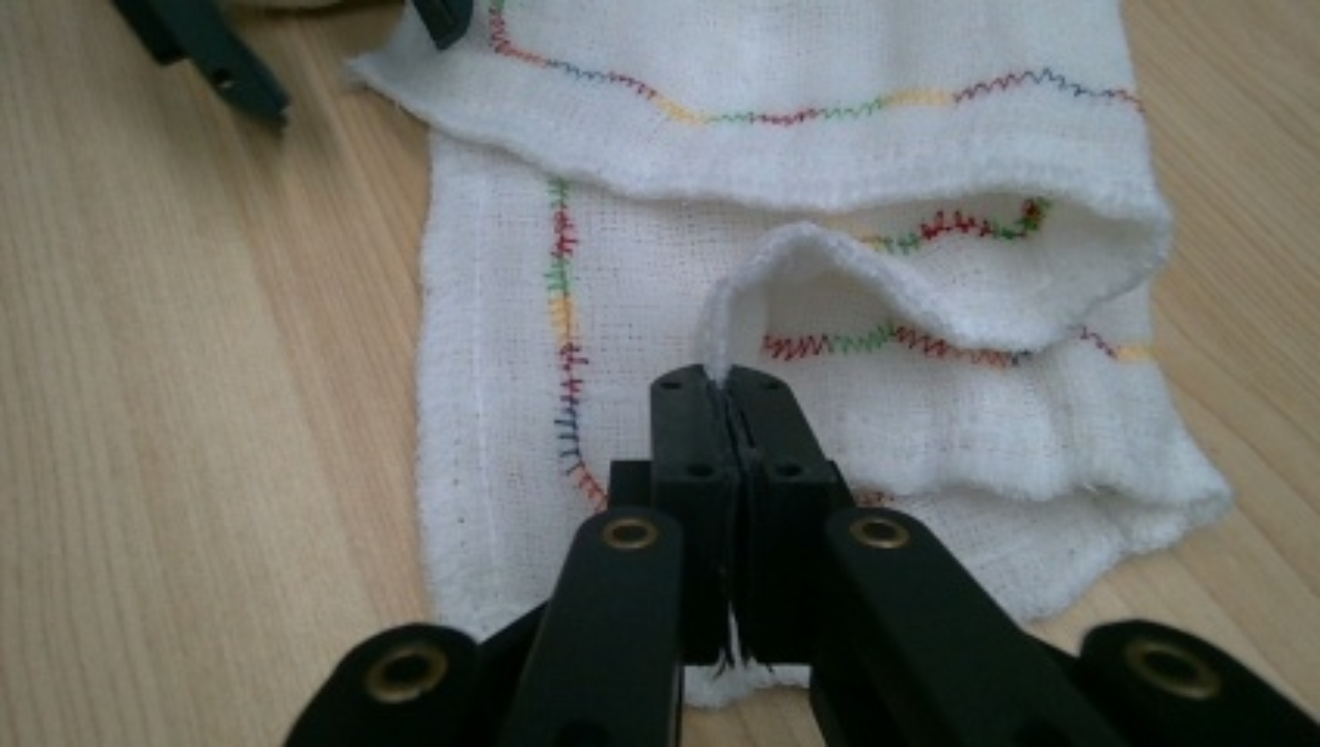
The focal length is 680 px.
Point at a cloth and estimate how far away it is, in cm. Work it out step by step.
Position in the image: (823, 194)
Endpoints: (426, 319), (1147, 298)
Apparent size = √((1147 − 426)² + (319 − 298)²) = 721 px
Physical size ≈ 15.0 cm
Distance from the camera = focal length × physical size ÷ apparent size = 680 × 15.0 ÷ 721 = 14.1 cm
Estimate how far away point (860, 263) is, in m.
0.10
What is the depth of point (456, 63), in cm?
15.4
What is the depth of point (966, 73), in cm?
13.3
